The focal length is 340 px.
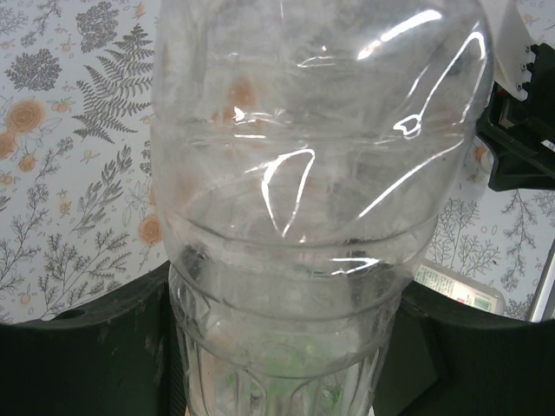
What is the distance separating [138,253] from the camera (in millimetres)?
346

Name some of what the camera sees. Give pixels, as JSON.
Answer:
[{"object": "clear bottle", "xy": [312, 217]}]

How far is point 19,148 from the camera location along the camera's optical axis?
1.224 feet

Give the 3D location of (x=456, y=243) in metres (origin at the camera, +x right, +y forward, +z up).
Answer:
(0.190, 0.351, -0.036)

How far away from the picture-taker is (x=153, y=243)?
34.8 cm

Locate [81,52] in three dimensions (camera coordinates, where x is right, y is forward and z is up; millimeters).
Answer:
(-232, 405, 188)

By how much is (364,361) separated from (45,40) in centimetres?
50.3

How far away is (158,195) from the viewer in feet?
1.185

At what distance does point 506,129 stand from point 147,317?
28.4 centimetres

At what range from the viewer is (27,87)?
39.2cm

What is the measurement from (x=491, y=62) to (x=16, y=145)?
46.4 cm

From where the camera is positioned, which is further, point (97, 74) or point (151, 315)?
point (97, 74)

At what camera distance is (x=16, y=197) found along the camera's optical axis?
0.359 metres

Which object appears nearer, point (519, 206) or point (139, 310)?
point (139, 310)

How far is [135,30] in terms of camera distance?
1.356 ft

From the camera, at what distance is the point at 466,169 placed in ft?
1.218

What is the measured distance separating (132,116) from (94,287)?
19.0 cm

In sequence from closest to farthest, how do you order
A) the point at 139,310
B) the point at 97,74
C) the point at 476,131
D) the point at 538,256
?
the point at 139,310
the point at 476,131
the point at 538,256
the point at 97,74
